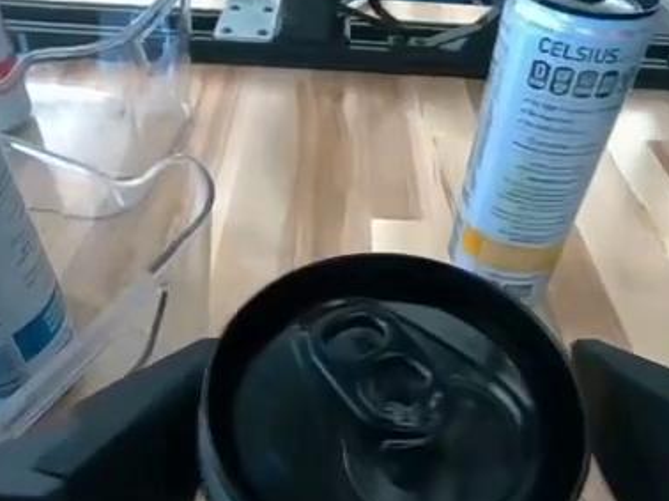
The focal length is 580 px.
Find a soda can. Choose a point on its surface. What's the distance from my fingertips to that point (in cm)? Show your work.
Where the fingertips would meet: at (407, 367), depth ≈ 11.0 cm
Soda can: at (390, 408), depth ≈ 8.0 cm
Forward = object depth - fingertip depth = 8.0 - 11.0 = -3.0 cm
Right of the fingertips ≈ -0.5 cm
Down from the fingertips ≈ 0.1 cm
Distance = sqrt(forward^2 + right^2 + down^2) = sqrt((-3.0)^2 + (-0.5)^2 + 0.1^2) = 3.0 cm
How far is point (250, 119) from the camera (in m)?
0.430
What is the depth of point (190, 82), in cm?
46.5
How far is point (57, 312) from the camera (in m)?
0.229
